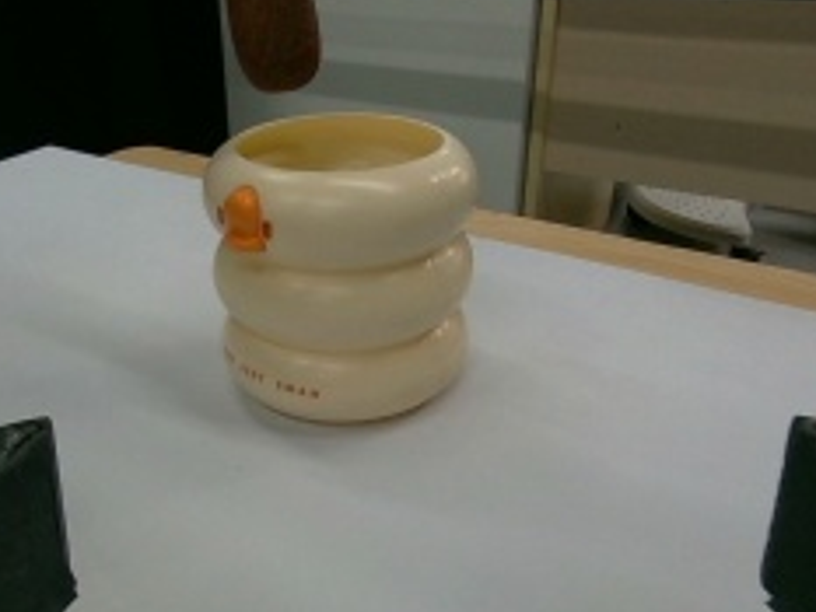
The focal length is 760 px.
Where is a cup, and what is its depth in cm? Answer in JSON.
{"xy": [337, 190], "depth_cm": 24.8}
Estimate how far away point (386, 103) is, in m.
1.577
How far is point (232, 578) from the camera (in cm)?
23.7
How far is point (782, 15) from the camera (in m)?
1.147
